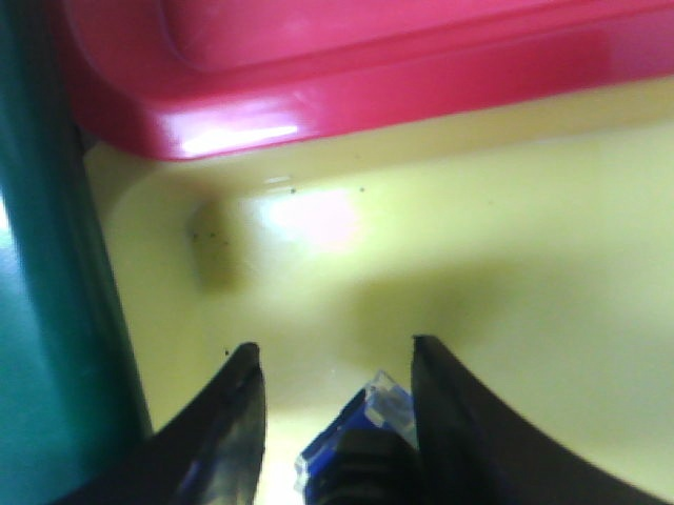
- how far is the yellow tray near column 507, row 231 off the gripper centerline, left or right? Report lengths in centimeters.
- 4.8 cm to the right
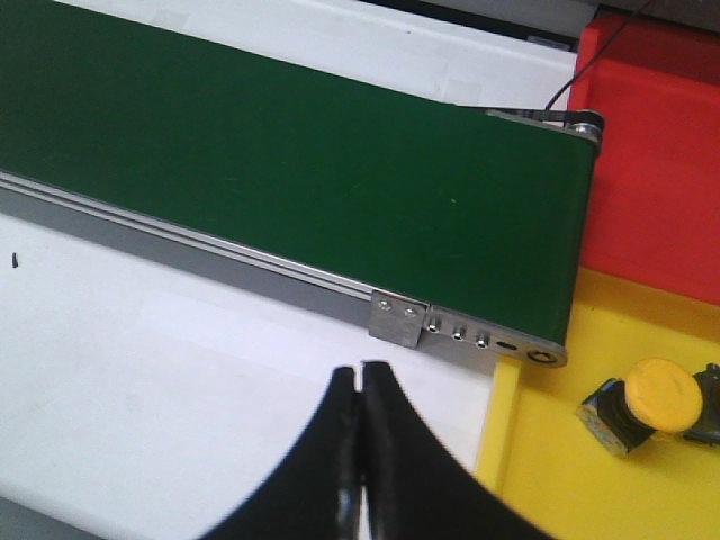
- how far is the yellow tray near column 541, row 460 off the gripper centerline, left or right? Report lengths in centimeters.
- 11.0 cm to the right
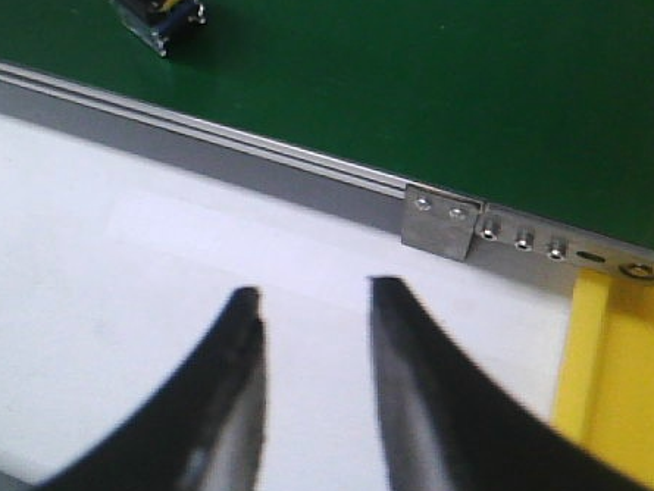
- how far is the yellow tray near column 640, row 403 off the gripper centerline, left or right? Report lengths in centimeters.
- 14.6 cm to the right
